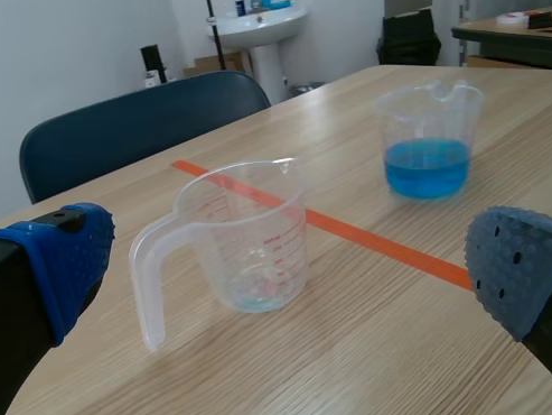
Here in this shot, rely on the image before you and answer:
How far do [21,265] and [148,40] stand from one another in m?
2.433

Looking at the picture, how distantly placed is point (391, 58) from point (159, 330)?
103.07 inches

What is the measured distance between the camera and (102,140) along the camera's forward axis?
2.311 feet

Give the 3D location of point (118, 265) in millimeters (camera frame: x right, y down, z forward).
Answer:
(-149, 54, 404)

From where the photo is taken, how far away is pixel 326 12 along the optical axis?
8.654 feet

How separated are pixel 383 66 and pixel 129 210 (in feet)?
2.151

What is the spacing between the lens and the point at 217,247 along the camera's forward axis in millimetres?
272

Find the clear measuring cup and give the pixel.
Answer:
[243,234]

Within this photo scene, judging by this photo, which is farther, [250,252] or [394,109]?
[394,109]

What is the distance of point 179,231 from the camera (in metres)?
0.266

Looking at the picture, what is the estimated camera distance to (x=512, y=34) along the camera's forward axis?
0.968 metres

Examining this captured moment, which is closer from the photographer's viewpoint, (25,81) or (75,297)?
(75,297)

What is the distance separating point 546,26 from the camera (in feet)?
3.190

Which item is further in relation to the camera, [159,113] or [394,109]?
[159,113]

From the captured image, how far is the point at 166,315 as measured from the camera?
32.9 cm

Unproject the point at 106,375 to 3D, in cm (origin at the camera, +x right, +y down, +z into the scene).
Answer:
(-11.3, 11.2, 28.2)

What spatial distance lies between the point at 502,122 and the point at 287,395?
466 mm

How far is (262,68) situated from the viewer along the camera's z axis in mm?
2622
